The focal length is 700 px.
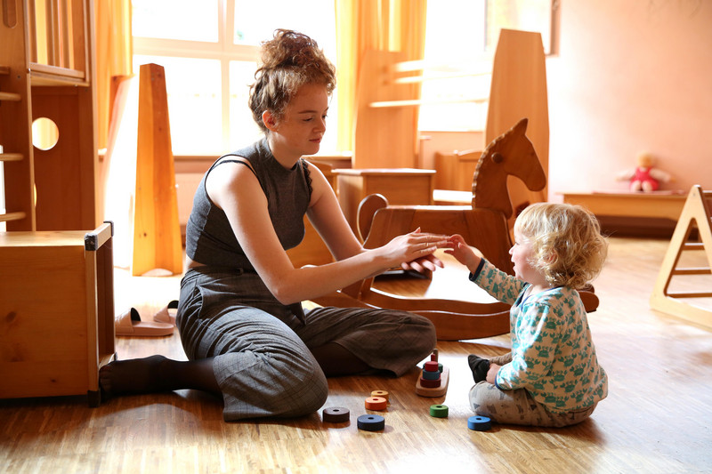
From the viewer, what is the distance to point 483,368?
168 cm

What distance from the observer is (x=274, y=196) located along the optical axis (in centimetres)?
174

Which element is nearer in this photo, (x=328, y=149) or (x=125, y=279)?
(x=125, y=279)

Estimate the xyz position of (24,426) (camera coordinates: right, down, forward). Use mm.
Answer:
(-692, 395, 1460)

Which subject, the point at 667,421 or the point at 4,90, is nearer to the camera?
the point at 667,421

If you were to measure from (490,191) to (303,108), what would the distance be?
90 centimetres

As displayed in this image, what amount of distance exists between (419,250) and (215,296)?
53 centimetres

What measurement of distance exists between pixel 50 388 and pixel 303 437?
0.61m

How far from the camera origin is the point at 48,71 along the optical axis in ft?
7.45

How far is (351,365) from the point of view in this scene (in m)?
1.83

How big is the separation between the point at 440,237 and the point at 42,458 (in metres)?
0.91

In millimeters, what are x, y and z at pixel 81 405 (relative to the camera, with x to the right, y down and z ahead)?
(-623, 384, 1589)

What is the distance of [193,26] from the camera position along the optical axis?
4602 mm

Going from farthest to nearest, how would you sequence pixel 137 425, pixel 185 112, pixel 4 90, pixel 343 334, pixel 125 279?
pixel 185 112, pixel 125 279, pixel 4 90, pixel 343 334, pixel 137 425

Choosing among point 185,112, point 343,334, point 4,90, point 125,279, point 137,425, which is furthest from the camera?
point 185,112

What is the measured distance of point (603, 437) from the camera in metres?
1.45

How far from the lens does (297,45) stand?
1660mm

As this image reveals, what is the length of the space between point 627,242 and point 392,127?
5.93 ft

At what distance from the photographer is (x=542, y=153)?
3.45 m

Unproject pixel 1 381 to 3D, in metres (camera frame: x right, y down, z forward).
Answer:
(-0.78, 0.32, 1.55)

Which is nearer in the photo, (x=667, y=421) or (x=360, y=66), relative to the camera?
(x=667, y=421)

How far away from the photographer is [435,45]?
530 cm

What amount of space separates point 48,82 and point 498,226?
5.28 feet
